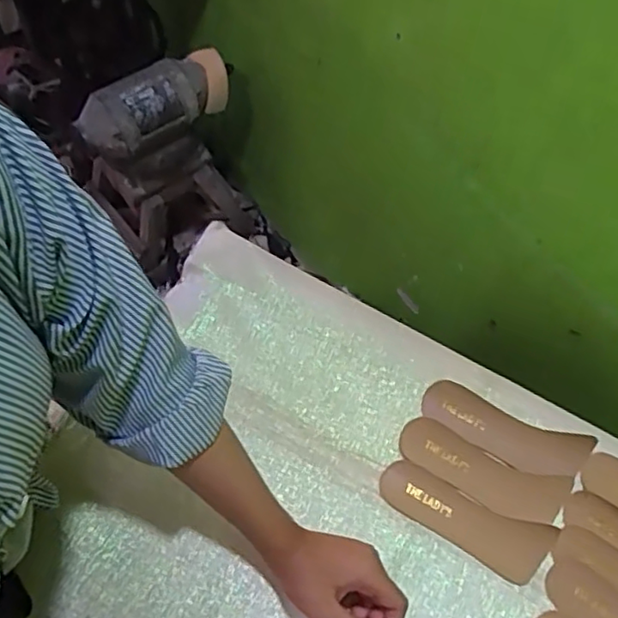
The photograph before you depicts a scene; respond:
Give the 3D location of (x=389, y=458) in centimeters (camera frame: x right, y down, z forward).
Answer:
(7.4, 13.9, 58.7)

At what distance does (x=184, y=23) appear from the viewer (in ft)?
4.553

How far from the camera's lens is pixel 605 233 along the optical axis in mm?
773

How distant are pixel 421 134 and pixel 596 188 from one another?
0.948ft

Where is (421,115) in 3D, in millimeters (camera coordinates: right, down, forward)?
(166, -287, 939)

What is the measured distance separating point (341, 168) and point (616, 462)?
2.558 ft

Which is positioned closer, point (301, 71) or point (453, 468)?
point (453, 468)

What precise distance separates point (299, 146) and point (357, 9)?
381mm

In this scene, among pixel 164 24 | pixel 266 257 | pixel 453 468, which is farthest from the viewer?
pixel 164 24

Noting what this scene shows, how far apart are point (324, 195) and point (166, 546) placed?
0.887m

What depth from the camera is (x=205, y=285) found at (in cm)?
66.0

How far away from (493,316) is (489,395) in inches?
17.85

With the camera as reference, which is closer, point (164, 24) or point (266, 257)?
point (266, 257)

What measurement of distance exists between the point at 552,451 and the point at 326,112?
0.780 m

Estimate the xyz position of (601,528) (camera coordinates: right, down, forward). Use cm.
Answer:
(25.6, 19.2, 55.6)

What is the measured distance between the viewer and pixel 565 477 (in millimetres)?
571

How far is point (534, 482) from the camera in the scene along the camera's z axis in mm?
572

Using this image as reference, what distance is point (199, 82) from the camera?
1142 millimetres

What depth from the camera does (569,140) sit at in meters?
0.761

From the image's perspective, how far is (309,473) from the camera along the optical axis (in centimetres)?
58.1

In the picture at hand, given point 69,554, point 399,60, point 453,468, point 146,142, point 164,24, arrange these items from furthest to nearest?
point 164,24 > point 146,142 > point 399,60 > point 453,468 > point 69,554

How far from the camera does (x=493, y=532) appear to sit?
0.559 meters

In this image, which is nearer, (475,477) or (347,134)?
(475,477)
